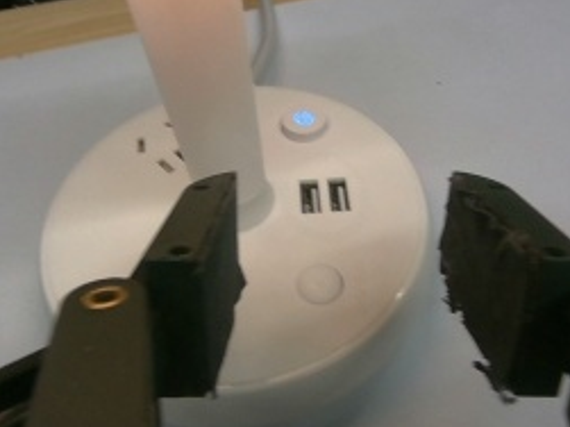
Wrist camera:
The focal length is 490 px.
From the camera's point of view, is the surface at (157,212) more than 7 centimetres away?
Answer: Yes.
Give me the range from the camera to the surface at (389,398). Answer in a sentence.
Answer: The estimated depth of the surface at (389,398) from the camera is 14.0 centimetres.
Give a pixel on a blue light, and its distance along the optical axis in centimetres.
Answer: (303,121), 16.6 centimetres
